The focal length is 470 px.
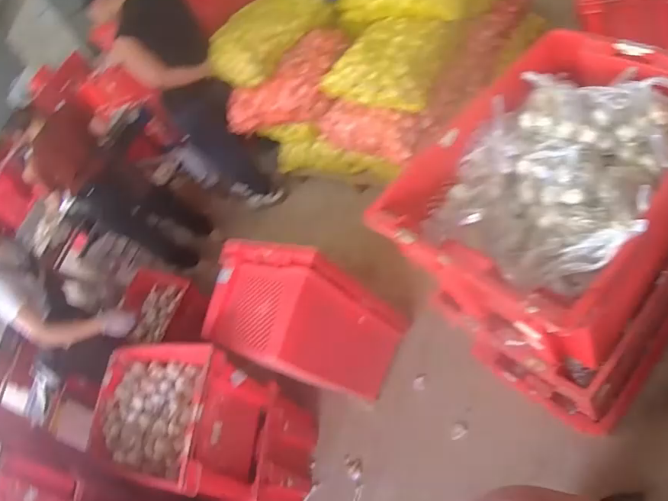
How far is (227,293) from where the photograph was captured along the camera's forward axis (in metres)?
1.522

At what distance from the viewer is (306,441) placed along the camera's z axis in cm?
165.7

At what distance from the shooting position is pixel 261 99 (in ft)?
6.611

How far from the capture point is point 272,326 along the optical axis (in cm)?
131.1

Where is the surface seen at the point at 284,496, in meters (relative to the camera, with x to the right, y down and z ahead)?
(-0.214, 0.835, 1.469)

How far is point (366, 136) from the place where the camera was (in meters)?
1.852

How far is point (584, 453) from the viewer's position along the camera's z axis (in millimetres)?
1073

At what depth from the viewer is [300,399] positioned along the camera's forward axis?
1685mm

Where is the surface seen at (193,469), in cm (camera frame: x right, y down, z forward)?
(-41.9, 57.8, 115.4)

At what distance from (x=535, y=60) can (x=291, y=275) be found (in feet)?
2.784

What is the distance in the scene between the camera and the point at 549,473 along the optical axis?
111.4 centimetres

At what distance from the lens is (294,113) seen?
1960 mm

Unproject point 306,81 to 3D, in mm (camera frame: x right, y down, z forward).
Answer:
(-146, -713, 1914)

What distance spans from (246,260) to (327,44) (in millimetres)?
1019

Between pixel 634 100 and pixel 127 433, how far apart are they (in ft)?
5.772
